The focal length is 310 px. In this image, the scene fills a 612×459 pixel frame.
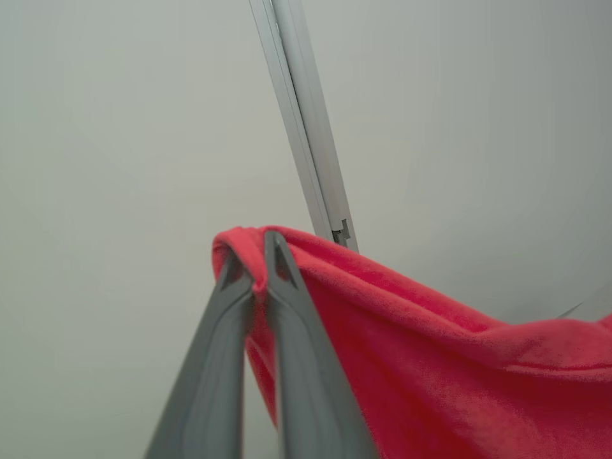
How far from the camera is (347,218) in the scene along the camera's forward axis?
1.618 ft

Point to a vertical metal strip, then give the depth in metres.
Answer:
[306,140], 0.440 metres

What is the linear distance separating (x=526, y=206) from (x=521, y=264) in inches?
4.50

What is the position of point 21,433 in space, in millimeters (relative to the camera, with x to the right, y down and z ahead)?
(-383, 279, 369)

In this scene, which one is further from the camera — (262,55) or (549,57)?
(549,57)

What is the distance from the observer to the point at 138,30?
33.6 cm

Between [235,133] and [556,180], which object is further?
[556,180]

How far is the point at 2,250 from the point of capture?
324 millimetres

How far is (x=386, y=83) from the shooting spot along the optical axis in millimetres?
465

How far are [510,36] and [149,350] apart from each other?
74.6 centimetres

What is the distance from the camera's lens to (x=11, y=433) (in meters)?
0.364

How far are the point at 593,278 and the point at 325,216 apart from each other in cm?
67.7

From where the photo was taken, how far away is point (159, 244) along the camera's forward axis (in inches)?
15.42

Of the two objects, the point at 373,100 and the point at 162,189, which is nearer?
the point at 162,189

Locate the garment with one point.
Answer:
(433, 370)

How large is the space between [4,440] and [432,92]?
2.599 feet

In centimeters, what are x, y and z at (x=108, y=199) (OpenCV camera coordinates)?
(-24.4, -3.7, 35.8)

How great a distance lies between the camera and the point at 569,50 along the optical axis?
22.95 inches

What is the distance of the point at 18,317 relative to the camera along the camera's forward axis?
0.343 m
